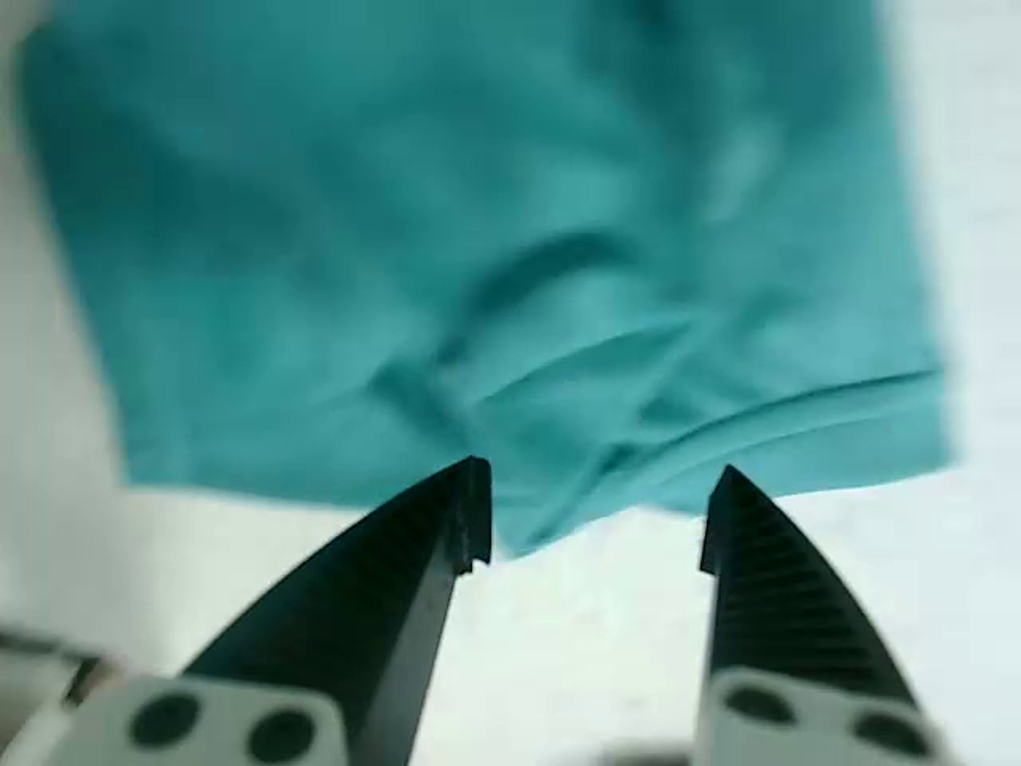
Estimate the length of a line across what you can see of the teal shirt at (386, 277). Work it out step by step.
Physical size ≈ 19.9 cm
Edges: (72, 277), (922, 277)
Size in pixels = 922 - 72 = 850 px
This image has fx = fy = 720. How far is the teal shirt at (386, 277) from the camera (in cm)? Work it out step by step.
Depth = focal length * physical size / size in pixels = 720 * 19.9 / 850 = 16.9 cm
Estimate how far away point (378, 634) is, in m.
0.089
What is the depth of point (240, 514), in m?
0.208
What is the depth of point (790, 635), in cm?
8.7
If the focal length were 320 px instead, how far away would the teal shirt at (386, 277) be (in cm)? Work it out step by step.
Depth = focal length * physical size / size in pixels = 320 * 19.9 / 850 = 7.5 cm
